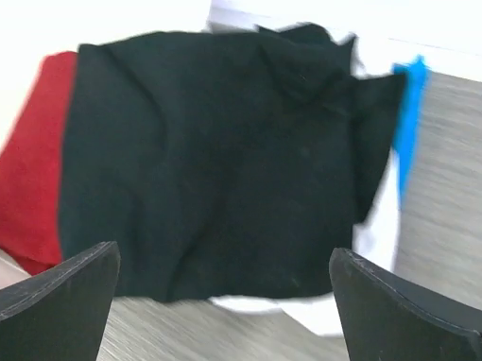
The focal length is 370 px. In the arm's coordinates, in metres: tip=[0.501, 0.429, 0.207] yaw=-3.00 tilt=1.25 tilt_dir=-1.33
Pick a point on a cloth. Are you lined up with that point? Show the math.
Cloth: pixel (214, 149)
Going straight down, the gripper lands at: (272, 292)
Error right in the picture ≈ -0.031 m
Error up in the picture ≈ 0.093 m
Picture right, in the arm's axes = (cos(yaw), sin(yaw)) = (cos(-3.00), sin(-3.00)) = (-0.990, -0.141)
Picture up, in the arm's axes = (-sin(yaw), cos(yaw)) = (0.141, -0.990)
Move = error right × picture right + error up × picture up = -0.031 × (-0.990, -0.141) + 0.093 × (0.141, -0.990) = (0.044, -0.088) m
Target = tip + move = (0.501, 0.429) + (0.044, -0.088) = (0.545, 0.341) m
Distance to move = √(0.044² + (-0.088)²) = 0.098 m
Lined up (within 0.02 m)? 0.098 ≥ 0.02, so no
